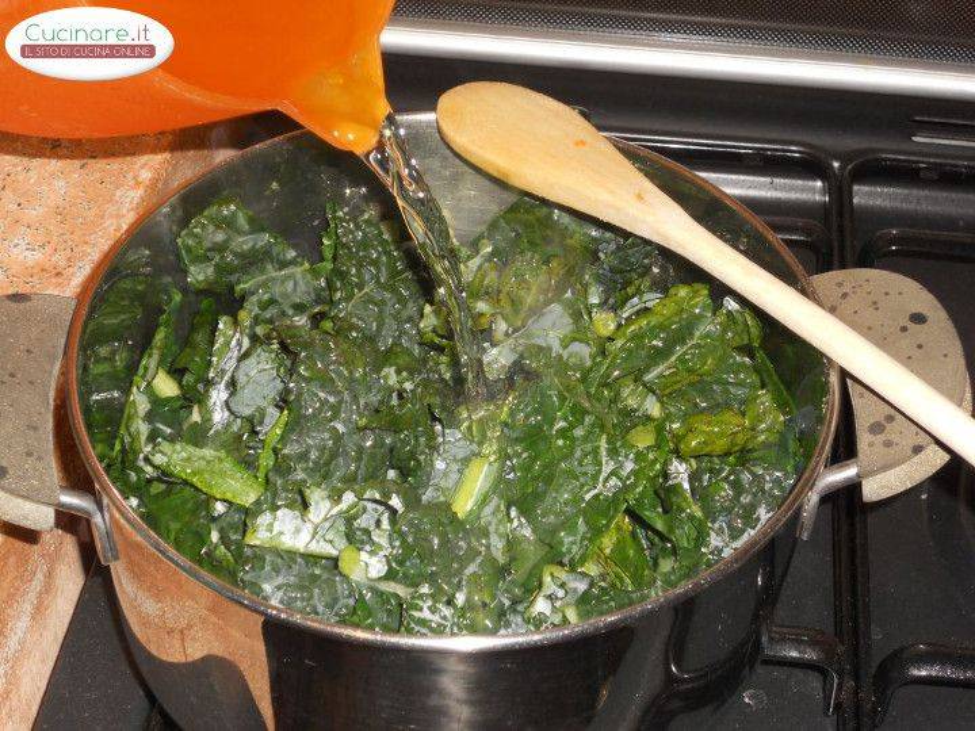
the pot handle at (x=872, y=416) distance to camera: 24.0 inches
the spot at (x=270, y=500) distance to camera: 25.4 inches
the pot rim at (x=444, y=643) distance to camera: 20.8 inches
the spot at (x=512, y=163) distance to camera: 26.3 inches
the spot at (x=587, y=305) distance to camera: 28.7 inches
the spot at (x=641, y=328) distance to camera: 27.5 inches
